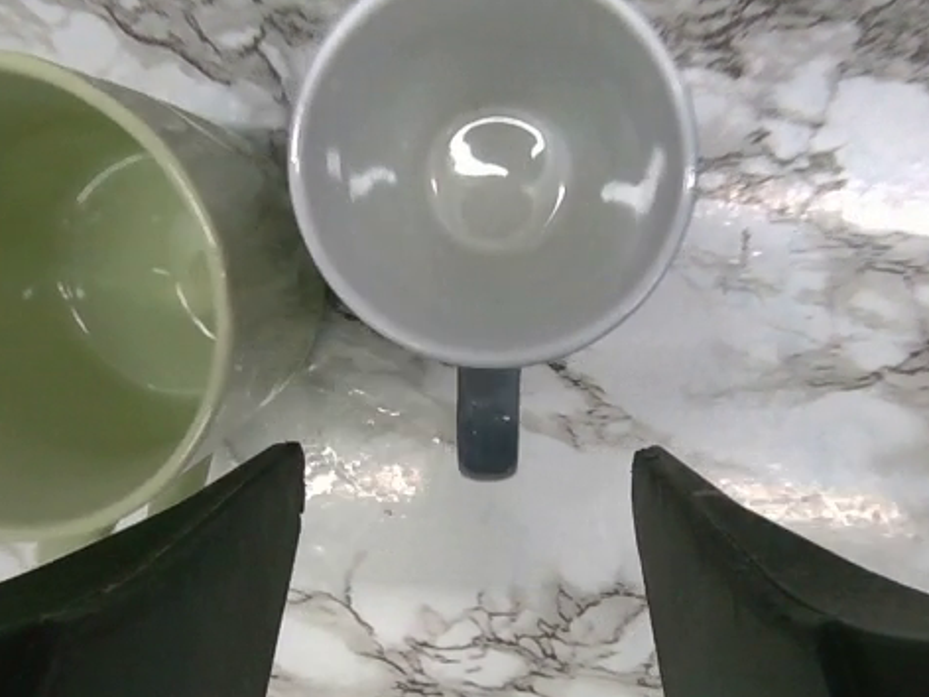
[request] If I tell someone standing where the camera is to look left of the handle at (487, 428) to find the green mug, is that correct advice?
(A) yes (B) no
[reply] A
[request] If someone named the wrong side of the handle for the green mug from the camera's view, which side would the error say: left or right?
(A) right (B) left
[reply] A
